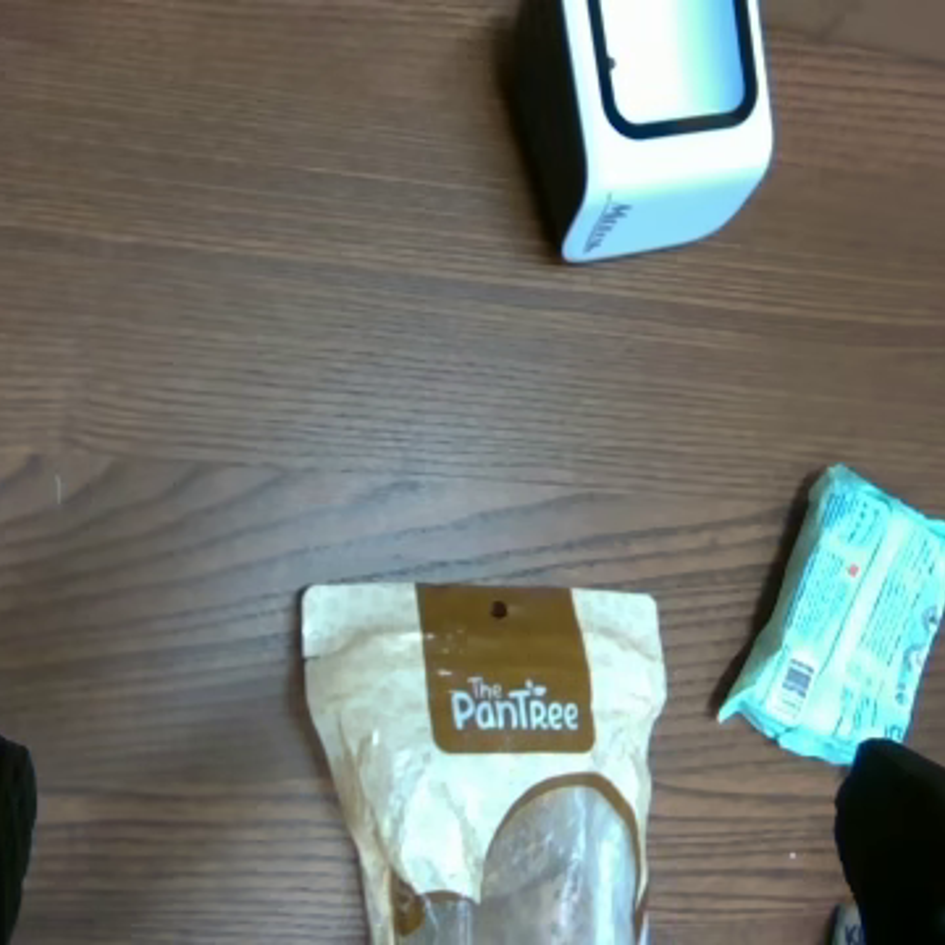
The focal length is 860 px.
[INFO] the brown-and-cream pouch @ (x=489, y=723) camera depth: 31.0 centimeters.
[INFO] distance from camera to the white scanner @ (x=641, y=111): 33.3 centimeters.
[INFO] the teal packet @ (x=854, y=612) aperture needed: 7.3 centimeters.
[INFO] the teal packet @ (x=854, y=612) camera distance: 36.5 centimeters.
